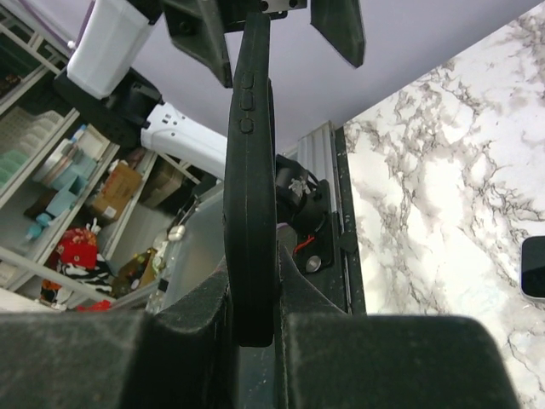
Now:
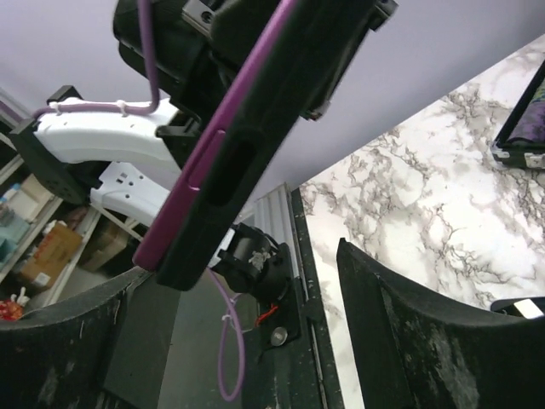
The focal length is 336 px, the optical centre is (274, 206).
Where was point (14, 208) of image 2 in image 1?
[83, 147]
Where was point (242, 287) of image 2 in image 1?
[284, 215]
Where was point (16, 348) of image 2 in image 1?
on the gripper
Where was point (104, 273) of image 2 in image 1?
[162, 210]
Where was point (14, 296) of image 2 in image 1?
[88, 225]
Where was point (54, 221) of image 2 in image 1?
[117, 161]
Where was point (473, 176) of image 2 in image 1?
[529, 111]
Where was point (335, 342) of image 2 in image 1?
[365, 271]
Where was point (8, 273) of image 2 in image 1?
[82, 206]
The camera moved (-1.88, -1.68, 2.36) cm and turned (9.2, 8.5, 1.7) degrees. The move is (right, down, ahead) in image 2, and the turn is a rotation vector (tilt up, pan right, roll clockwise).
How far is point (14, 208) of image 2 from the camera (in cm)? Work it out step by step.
Same point in image 1: (83, 147)
Lens distortion: small
Without the rotation = (83, 147) rotated by (-9.2, -8.5, -1.7) degrees = (13, 205)
Shift in y = 205 - 208 = -3 px, too small to triangulate
Depth by eye ≈ 203.0 cm
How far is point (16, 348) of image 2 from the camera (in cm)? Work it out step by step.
Same point in image 1: it moves with the camera, so can't triangulate
Depth by eye ≈ 5.3 cm
